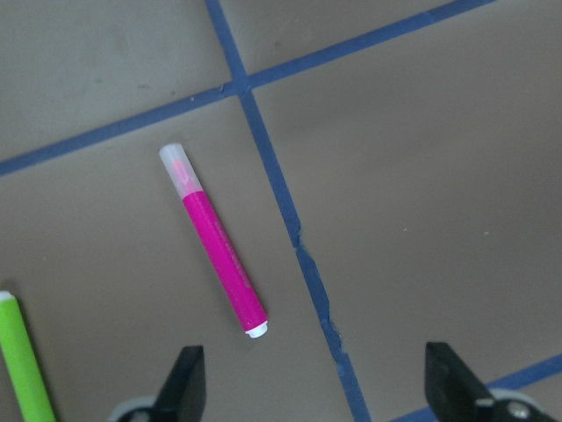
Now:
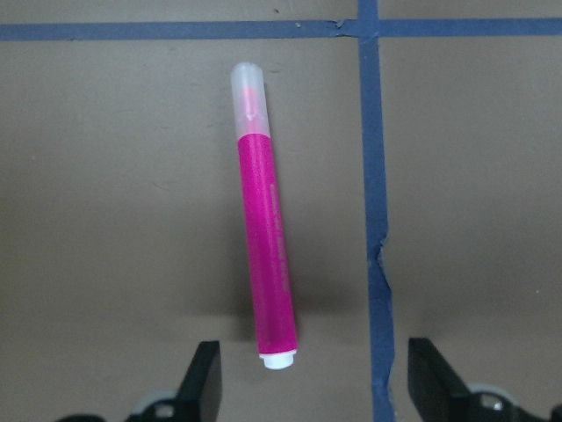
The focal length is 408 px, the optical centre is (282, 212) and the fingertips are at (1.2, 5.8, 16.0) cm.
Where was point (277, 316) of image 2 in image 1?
[248, 304]
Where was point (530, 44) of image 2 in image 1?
[356, 59]
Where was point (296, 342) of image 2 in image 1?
[266, 316]
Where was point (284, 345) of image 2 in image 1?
[259, 320]
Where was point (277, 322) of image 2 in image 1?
[249, 308]
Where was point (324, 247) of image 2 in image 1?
[263, 249]
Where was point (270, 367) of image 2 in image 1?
[254, 337]
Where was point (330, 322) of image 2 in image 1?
[283, 295]
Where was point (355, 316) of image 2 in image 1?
[297, 286]
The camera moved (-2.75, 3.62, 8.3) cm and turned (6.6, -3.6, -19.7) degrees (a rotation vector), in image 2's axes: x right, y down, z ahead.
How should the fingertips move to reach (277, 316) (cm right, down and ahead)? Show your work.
In image 1: (248, 304)
Lens distortion: small
With the camera's turn undone = (248, 304) rotated by (-6.6, 3.6, 19.7) degrees = (235, 340)
Parallax in x = 235 − 277 = -42 px
Pixels from centre = 235 − 282 = -47 px
Depth = (focal length × move right − pixels from centre × move ahead) ÷ parallax = (408 × (-2.75) − (-47) × 8.3) ÷ (-42) = (-1122 − (-390.1)) ÷ (-42) = -731.9 ÷ (-42) = 17.4 cm
Right of the camera = (x − centre x) × depth ÷ focal length = (277 − 282) × 17.4 ÷ 408 = -0.2 cm
Down from the camera = (y − centre y) × depth ÷ focal length = (316 − 212) × 17.4 ÷ 408 = 4.4 cm
From the fingertips = (right, down, depth) − fingertips = (-0.2, 4.4, 17.4) − (1.2, 5.8, 16.0) = (-1.4, -1.4, 1.4) cm
Between the fingers? maybe
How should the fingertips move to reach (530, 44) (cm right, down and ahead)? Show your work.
In image 1: (356, 59)
Lens distortion: small
With the camera's turn undone = (356, 59) rotated by (-6.6, 3.6, 19.7) degrees = (419, 145)
Parallax in x = 419 − 530 = -111 px
Pixels from centre = 419 − 282 = 137 px
Depth = (focal length × move right − pixels from centre × move ahead) ÷ parallax = (408 × (-2.75) − 137 × 8.3) ÷ (-111) = (-1122 − 1137.1) ÷ (-111) = -2259.1 ÷ (-111) = 20.4 cm
Right of the camera = (x − centre x) × depth ÷ focal length = (530 − 282) × 20.4 ÷ 408 = 12.4 cm
Down from the camera = (y − centre y) × depth ÷ focal length = (44 − 212) × 20.4 ÷ 408 = -8.4 cm
From the fingertips = (right, down, depth) − fingertips = (12.4, -8.4, 20.4) − (1.2, 5.8, 16.0) = (11.2, -14.2, 4.4) cm
Between the fingers? no
